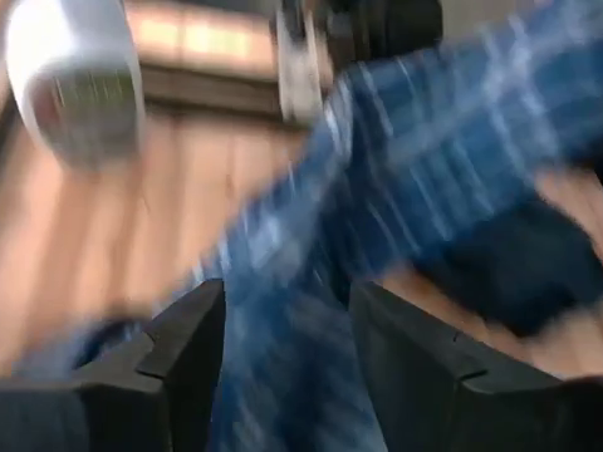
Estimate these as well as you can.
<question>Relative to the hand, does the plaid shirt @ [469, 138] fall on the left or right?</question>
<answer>right</answer>
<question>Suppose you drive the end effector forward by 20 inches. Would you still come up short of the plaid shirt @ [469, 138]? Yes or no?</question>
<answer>no</answer>
